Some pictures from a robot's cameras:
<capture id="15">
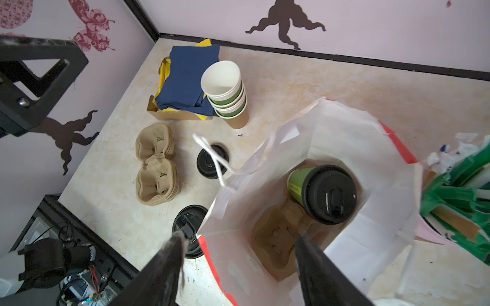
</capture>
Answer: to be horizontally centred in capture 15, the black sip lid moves left.
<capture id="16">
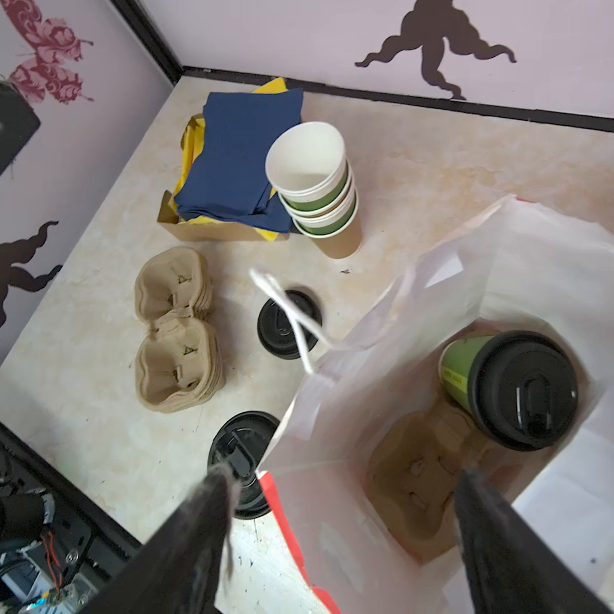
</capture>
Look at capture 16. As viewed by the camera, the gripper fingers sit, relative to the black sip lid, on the left.
